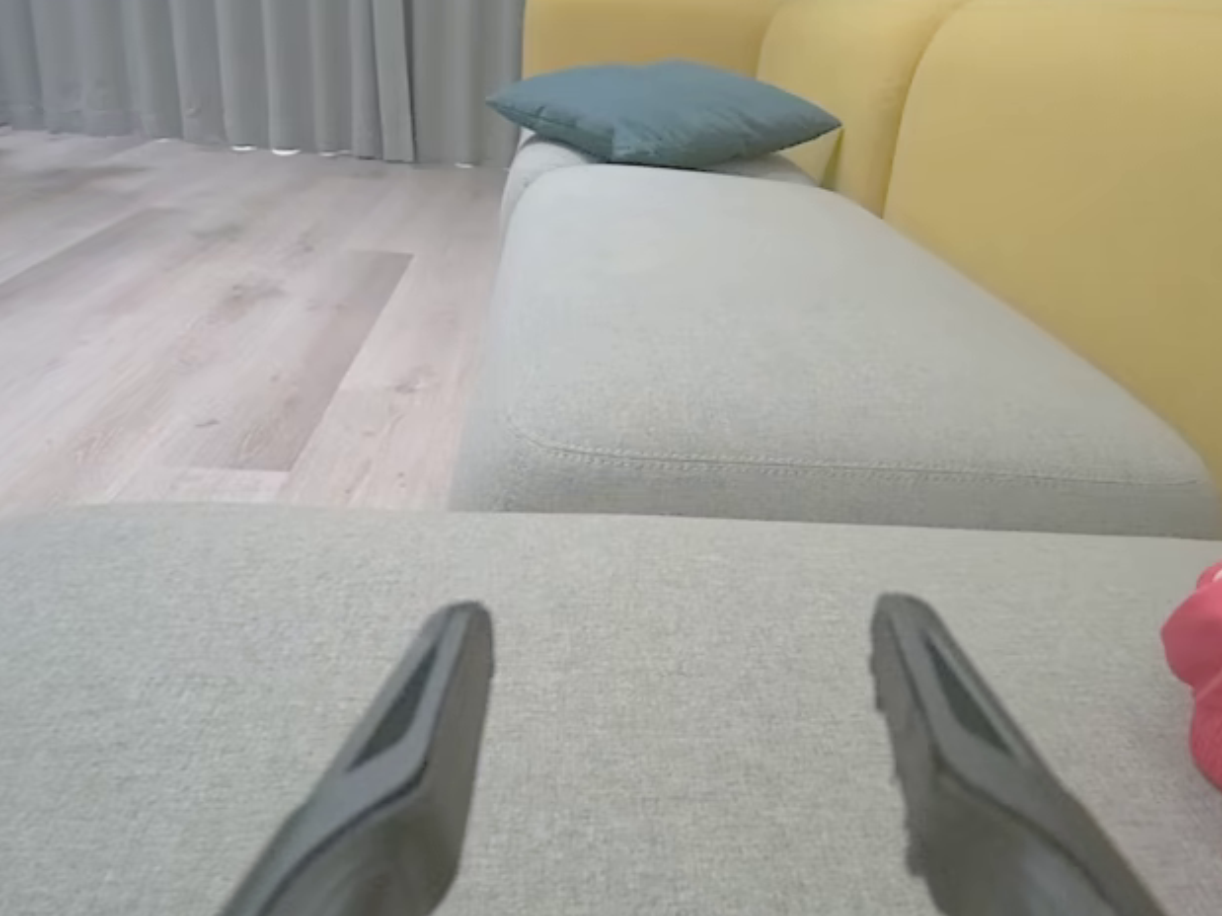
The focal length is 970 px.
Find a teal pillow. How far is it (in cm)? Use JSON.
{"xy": [670, 115], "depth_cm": 161.4}
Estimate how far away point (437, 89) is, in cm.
342.6
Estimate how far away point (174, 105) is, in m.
3.347
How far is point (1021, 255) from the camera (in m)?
1.119
